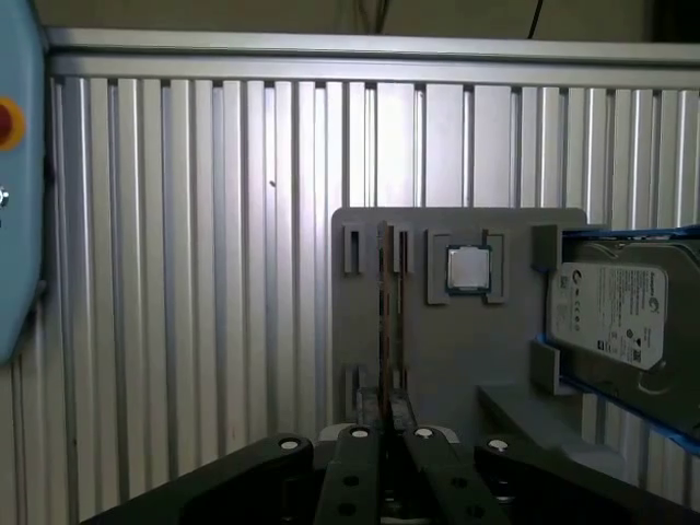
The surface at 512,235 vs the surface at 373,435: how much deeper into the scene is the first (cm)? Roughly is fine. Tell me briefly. Something like 23cm.
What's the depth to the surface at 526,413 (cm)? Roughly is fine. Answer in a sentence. I'd estimate 29cm.
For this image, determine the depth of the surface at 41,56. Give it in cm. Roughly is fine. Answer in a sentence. Its depth is about 30cm.
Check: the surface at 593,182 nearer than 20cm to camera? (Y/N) N
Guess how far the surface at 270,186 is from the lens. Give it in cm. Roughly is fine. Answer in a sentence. The surface at 270,186 sits about 34cm away.
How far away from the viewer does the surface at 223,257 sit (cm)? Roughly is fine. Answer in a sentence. That's 34cm.
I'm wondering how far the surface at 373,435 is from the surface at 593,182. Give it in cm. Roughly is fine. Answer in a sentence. I'd say 33cm.
